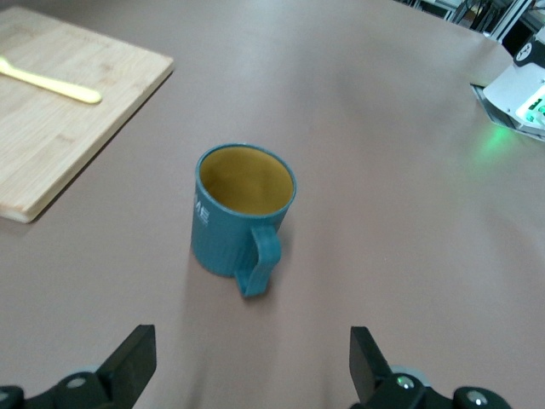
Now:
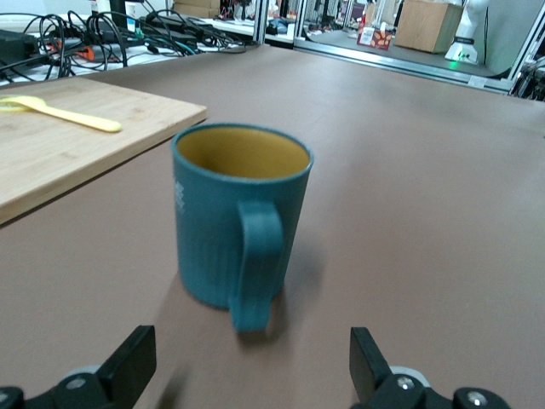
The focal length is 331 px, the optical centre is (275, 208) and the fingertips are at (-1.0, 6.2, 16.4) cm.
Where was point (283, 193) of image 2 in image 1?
[278, 217]
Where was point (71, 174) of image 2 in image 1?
[77, 160]
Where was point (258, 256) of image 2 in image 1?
[266, 263]
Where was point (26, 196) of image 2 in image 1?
[50, 190]
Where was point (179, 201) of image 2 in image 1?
[204, 218]
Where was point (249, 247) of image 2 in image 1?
[262, 259]
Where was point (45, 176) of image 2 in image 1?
[57, 166]
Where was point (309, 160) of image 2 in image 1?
[292, 185]
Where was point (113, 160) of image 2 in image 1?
[105, 137]
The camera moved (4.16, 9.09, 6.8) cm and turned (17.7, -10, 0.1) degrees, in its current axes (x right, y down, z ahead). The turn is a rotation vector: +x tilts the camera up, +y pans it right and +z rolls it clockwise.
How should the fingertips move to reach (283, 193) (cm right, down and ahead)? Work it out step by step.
Match in image 1: (278, 217)
Lens distortion: small
Without the rotation = (278, 217) rotated by (-17.7, 10, -0.1) degrees = (339, 325)
Parallax in y = 325 − 193 = 132 px
Pixels from centre = 325 − 208 = 117 px
Depth = (focal length × move down − pixels from centre × move ahead) / parallax = (331 × 9.09 − 117 × 6.8) / 132 = (3008.79 − 795.6) / 132 = 2213.19 / 132 = 16.8 cm
Right of the camera = (x − centre x) × depth / focal length = (283 − 275) × 16.8 / 331 = 0.4 cm
Down from the camera = (y − centre y) × depth / focal length = (193 − 208) × 16.8 / 331 = -0.8 cm
From the fingertips = (right, down, depth) − fingertips = (0.4, -0.8, 16.8) − (-1.0, 6.2, 16.4) = (1.4, -7.0, 0.4) cm
Between the fingers? no
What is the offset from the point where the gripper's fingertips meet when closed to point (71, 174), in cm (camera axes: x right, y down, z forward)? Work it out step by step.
Match in image 1: (77, 160)
Lens distortion: small
Without the rotation = (77, 160) rotated by (-17.7, 10, -0.1) degrees = (148, 263)
Parallax in y = 263 − 174 = 89 px
Pixels from centre = 263 − 208 = 55 px
Depth = (focal length × move down − pixels from centre × move ahead) / parallax = (331 × 9.09 − 55 × 6.8) / 89 = (3008.79 − 374) / 89 = 2634.79 / 89 = 29.6 cm
Right of the camera = (x − centre x) × depth / focal length = (71 − 275) × 29.6 / 331 = -18.2 cm
Down from the camera = (y − centre y) × depth / focal length = (174 − 208) × 29.6 / 331 = -3.0 cm
From the fingertips = (right, down, depth) − fingertips = (-18.2, -3.0, 29.6) − (-1.0, 6.2, 16.4) = (-17.2, -9.2, 13.2) cm
Between the fingers? no
